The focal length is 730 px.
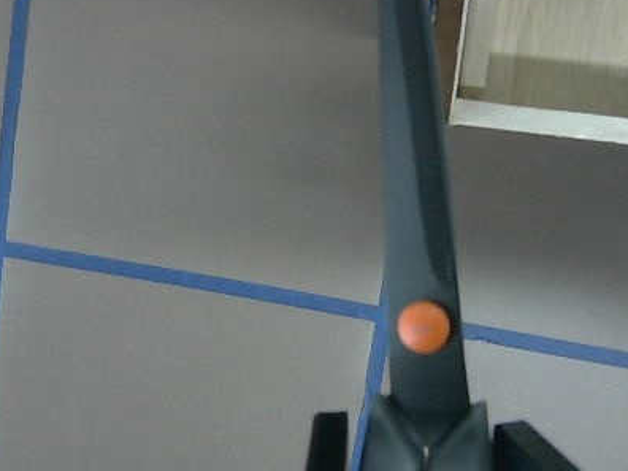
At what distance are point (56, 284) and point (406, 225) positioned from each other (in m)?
0.369

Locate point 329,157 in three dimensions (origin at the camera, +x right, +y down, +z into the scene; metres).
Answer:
(0.009, -0.046, 0.430)

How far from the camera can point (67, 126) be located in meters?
0.447

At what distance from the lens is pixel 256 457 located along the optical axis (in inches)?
18.50

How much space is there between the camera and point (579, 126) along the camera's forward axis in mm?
246

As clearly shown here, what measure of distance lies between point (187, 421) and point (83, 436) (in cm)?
6.8

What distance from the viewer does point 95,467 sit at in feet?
1.590

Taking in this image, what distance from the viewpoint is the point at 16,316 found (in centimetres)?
47.3

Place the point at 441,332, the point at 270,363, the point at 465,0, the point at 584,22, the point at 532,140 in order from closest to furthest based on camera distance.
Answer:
the point at 441,332 < the point at 465,0 < the point at 584,22 < the point at 532,140 < the point at 270,363

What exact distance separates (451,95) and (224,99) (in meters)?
0.219

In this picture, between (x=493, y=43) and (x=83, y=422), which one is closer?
(x=493, y=43)

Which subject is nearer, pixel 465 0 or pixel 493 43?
pixel 465 0

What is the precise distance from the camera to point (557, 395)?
1.438 ft

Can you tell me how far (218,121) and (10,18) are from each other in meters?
0.136

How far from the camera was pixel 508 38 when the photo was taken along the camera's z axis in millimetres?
294

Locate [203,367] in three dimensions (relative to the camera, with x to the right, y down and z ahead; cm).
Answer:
(-6.7, 8.0, 46.3)

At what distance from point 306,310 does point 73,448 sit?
0.175 meters

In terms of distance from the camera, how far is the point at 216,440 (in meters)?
0.471

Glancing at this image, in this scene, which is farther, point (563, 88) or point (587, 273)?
point (587, 273)

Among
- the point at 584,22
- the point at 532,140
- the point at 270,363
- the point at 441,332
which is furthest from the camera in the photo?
the point at 270,363

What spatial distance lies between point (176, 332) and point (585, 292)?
0.812ft

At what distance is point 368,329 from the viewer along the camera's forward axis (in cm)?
44.6

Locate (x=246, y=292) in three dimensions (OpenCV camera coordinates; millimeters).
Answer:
(-40, 34, 451)
